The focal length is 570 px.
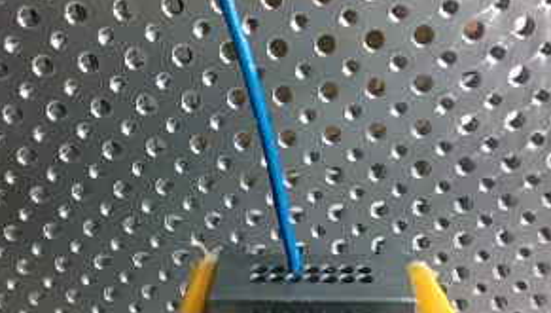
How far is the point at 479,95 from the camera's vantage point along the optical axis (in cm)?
24.1

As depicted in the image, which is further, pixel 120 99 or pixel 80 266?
pixel 80 266

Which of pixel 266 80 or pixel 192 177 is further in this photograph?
pixel 192 177

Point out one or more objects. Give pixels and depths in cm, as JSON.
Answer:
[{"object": "table", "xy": [515, 141], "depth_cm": 24.8}, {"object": "black connector", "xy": [309, 304], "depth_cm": 10.7}]

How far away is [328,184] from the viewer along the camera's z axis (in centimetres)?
26.4

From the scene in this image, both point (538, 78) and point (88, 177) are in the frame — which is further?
point (88, 177)

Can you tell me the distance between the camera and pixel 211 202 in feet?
0.892

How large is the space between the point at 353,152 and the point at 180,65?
3.35 inches

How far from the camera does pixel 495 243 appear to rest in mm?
271

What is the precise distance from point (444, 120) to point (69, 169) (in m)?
0.172

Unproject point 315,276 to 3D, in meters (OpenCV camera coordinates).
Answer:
(0.008, 0.024, 0.114)

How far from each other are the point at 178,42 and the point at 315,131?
0.225ft

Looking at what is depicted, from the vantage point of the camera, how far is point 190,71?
0.246 m

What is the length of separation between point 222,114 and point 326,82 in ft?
0.156

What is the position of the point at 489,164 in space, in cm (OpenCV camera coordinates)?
(9.7, 0.3, 25.4)

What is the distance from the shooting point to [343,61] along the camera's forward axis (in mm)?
239

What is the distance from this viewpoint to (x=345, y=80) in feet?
0.796

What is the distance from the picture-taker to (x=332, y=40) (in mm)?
240
